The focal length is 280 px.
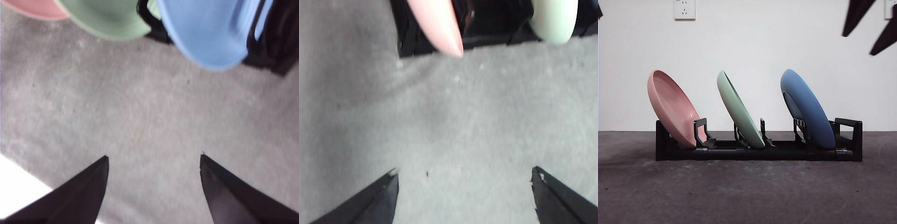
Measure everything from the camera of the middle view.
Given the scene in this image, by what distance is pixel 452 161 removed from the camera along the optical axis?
0.34m

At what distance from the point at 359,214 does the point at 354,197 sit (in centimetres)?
1.2

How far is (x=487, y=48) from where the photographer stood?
39.3 centimetres

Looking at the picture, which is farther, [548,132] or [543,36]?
[548,132]

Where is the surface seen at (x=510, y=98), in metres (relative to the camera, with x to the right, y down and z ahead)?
(0.086, -0.018, 0.383)

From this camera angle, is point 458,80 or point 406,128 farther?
point 458,80

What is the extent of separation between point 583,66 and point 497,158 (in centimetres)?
21.7

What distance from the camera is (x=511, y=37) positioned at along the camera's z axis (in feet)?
1.27

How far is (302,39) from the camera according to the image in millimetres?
324

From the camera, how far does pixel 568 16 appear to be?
0.932 feet

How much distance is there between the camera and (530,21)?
357 mm

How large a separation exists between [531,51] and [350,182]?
304 mm

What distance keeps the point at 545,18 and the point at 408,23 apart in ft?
0.50

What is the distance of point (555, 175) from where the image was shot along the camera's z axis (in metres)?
0.37

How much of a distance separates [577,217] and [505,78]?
0.32 meters

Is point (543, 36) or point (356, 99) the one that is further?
point (543, 36)

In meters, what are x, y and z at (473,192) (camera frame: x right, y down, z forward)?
(0.030, 0.098, 0.338)

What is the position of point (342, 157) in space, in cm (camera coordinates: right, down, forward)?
(-11.3, 4.9, 30.7)

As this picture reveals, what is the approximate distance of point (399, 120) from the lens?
33.4 centimetres

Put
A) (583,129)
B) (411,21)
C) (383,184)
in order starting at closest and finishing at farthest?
(383,184), (411,21), (583,129)

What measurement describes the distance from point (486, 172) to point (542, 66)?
0.602ft

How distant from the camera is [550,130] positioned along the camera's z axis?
0.39 metres

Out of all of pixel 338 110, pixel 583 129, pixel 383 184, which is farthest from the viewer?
pixel 583 129
